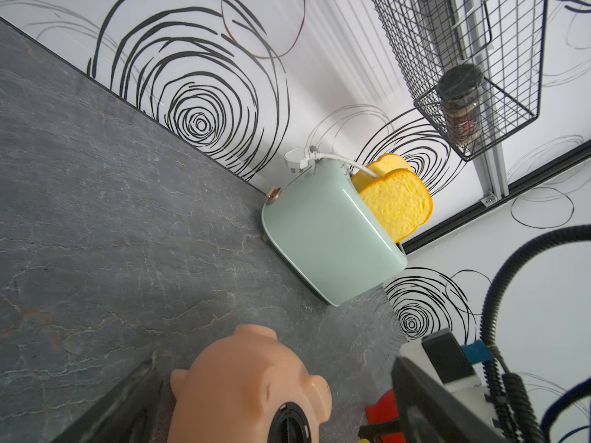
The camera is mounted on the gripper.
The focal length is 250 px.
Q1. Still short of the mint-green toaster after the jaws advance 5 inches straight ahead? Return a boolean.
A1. True

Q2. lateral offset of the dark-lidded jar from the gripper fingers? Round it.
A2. Right: 8 inches.

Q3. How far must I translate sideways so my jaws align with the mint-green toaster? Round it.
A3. Right: 3 inches.

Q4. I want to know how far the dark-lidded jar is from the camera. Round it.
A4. 11 inches.

